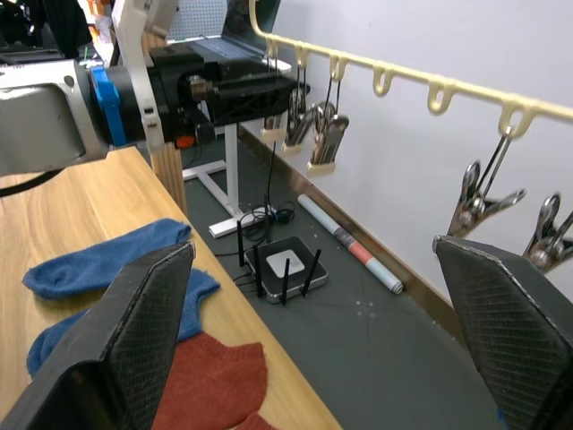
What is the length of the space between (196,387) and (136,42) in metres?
0.254

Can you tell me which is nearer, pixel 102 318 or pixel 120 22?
pixel 102 318

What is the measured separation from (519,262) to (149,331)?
8.1 cm

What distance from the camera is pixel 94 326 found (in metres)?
0.062

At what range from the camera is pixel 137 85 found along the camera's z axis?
202mm

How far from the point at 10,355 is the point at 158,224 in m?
0.192

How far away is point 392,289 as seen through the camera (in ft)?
3.911

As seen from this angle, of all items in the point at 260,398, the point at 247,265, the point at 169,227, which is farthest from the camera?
the point at 247,265

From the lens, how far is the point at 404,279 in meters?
1.219

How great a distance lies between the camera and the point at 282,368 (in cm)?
30.8

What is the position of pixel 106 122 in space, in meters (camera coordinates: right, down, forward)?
(-0.108, -0.054, 0.207)

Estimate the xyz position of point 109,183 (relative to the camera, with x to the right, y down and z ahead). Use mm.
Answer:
(-267, -44, 521)

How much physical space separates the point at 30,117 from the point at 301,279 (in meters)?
1.040

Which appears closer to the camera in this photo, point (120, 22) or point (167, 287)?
point (167, 287)

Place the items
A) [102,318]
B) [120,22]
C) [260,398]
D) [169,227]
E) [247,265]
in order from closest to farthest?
[102,318], [120,22], [260,398], [169,227], [247,265]

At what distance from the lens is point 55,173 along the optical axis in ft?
0.750

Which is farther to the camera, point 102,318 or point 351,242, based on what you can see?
point 351,242

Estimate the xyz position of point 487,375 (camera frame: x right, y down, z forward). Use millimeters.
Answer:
(46, 38, 80)

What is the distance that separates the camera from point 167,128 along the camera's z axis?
0.218 m

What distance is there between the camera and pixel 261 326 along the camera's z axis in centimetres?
33.7

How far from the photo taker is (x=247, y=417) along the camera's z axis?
0.269m

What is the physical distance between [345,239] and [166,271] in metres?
1.299
